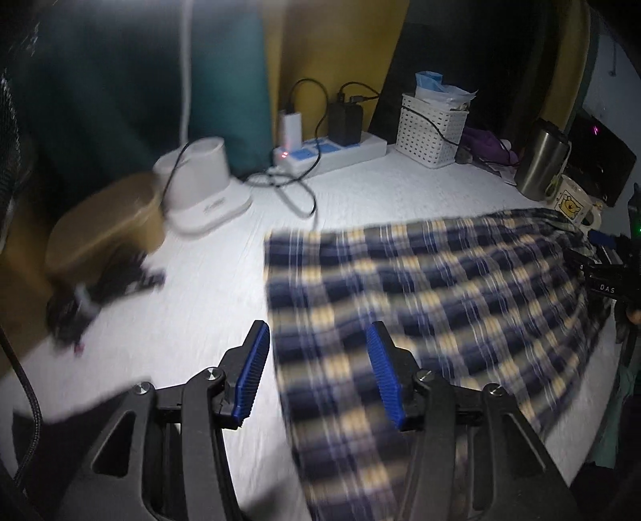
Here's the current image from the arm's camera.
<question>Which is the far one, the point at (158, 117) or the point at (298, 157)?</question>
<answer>The point at (298, 157)</answer>
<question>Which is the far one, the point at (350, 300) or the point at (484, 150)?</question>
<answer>The point at (484, 150)</answer>
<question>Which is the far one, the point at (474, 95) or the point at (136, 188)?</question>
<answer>The point at (474, 95)</answer>
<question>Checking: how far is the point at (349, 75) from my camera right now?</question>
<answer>Roughly 11.3 inches</answer>
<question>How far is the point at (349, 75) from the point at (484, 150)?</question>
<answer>Roughly 12.7 inches</answer>
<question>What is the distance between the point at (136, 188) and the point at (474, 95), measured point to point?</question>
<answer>Roughly 19.7 inches</answer>
